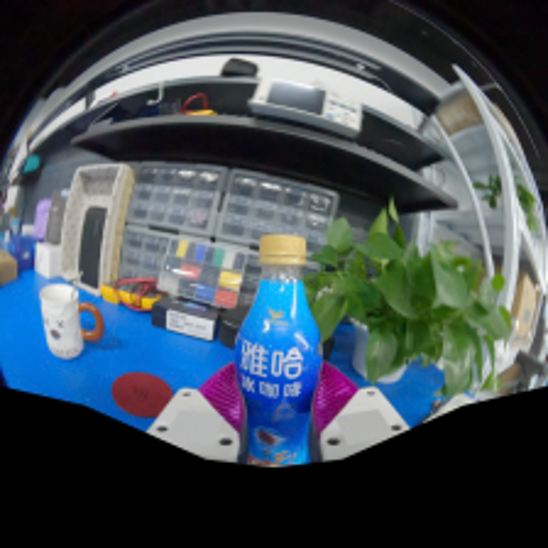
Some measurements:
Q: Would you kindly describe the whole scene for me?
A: This is a wide-angle view of a workbench with a blue surface, where a gripper is around a blue bottle with a tan cap. A white mug, a dark red disc and a leafy green plant are also on the bench. Behind them are clear-fronted storage drawers, with a dark shelf holding some equipment above.
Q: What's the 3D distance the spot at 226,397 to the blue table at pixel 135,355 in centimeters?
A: 28.9
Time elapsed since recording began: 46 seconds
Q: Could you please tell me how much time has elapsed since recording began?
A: 46 seconds have elapsed since recording began.
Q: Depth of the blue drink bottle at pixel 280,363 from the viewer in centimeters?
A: 9.7
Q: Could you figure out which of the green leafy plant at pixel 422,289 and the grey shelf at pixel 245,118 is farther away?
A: grey shelf
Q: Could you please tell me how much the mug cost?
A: I'm sorry, but I can't tell the mug's price from a photo.
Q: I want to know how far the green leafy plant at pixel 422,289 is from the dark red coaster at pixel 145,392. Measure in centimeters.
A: 36.5
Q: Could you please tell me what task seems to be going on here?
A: The gripper appears to be grasping or holding a bottled drink.
